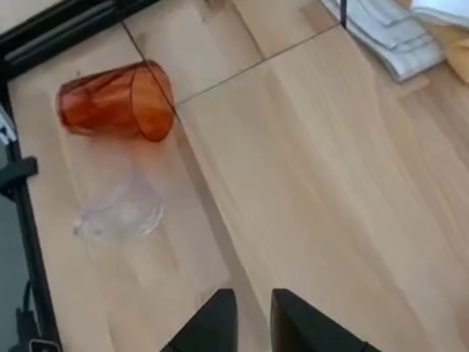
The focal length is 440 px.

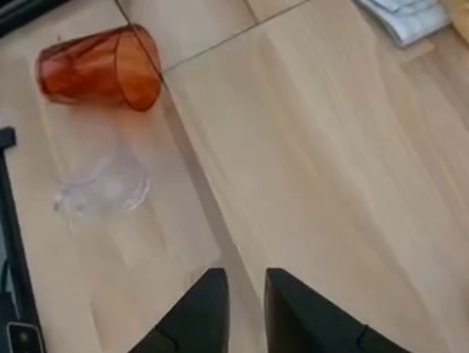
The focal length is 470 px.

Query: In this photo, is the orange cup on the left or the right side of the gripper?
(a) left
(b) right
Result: a
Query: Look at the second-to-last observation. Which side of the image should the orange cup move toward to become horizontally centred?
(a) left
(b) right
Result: b
